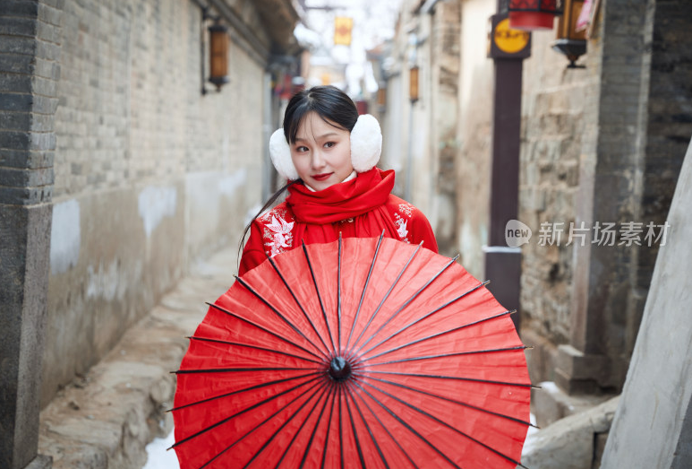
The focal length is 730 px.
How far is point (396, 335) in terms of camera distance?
201 centimetres

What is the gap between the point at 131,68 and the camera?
5978 millimetres

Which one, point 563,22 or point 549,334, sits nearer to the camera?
point 563,22

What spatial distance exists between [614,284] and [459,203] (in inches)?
244

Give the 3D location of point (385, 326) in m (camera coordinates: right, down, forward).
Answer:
(0.11, 0.25, 2.02)

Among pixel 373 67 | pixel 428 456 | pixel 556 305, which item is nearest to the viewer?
pixel 428 456

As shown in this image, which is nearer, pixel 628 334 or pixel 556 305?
pixel 628 334

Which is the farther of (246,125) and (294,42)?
(294,42)

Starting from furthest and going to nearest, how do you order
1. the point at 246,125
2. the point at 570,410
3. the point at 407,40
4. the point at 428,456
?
the point at 407,40
the point at 246,125
the point at 570,410
the point at 428,456

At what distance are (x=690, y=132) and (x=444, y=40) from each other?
294 inches

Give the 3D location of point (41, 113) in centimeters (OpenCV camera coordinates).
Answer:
(-125, -49, 300)

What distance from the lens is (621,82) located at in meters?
5.38

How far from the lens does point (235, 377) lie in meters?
2.02

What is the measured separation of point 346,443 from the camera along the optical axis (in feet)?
6.19

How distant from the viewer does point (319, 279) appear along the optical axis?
2.12 metres

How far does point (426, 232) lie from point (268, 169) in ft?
50.2

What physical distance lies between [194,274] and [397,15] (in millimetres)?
14052

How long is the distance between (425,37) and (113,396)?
10516mm

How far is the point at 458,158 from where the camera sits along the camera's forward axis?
11875mm

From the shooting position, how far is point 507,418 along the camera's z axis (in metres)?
1.99

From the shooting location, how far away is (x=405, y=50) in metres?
17.5

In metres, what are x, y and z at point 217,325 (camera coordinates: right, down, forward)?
(-0.37, 0.26, 2.11)

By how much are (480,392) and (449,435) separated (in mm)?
148
